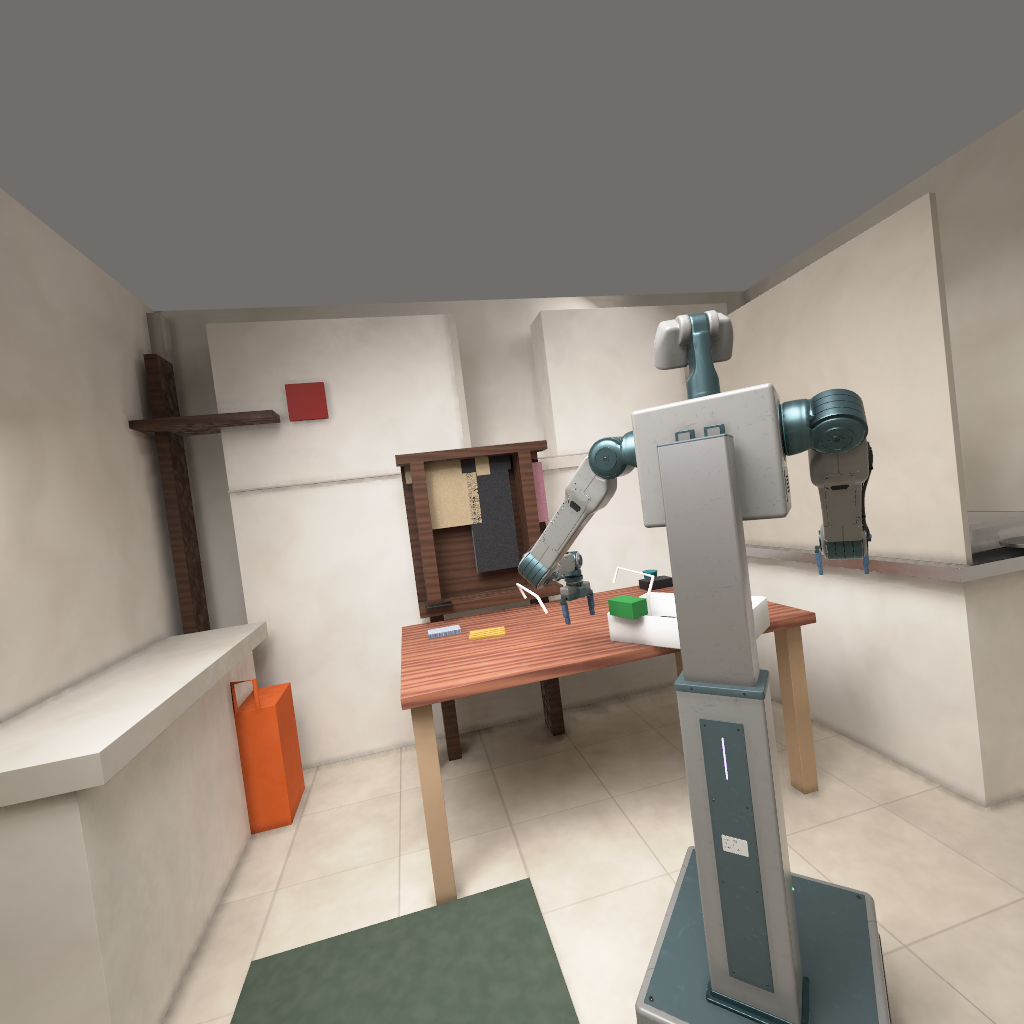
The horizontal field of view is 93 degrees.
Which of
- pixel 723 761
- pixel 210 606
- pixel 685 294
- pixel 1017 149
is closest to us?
pixel 723 761

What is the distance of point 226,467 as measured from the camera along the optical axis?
8.468ft

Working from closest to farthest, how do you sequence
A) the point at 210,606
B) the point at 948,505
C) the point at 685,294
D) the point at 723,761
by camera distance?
the point at 723,761 < the point at 948,505 < the point at 210,606 < the point at 685,294

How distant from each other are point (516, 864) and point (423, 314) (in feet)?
9.63

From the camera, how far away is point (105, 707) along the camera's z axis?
4.800 feet

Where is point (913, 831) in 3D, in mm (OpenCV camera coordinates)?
(1406, 1119, 1699)

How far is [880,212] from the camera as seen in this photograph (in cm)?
258.6

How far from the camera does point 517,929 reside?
59.07 inches

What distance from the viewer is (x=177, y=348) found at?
2.80 meters

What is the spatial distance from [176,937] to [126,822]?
0.48m

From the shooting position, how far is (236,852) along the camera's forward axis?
1977 mm

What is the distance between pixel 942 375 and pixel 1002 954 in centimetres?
170.4

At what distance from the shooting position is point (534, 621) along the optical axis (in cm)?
230.5

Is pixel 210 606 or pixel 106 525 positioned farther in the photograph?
pixel 210 606

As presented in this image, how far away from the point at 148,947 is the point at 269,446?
204.4 cm

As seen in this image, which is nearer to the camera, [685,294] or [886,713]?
[886,713]

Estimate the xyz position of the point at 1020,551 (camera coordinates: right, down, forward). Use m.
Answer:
(1.895, 0.147, 1.808)

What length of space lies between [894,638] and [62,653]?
320.4 cm

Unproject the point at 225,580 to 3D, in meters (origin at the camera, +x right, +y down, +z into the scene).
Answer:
(-1.683, 0.402, 2.851)

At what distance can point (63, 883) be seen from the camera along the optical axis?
3.757ft

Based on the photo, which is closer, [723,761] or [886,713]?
[723,761]

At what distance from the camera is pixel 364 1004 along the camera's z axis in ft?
4.36

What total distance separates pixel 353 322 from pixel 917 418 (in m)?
2.66
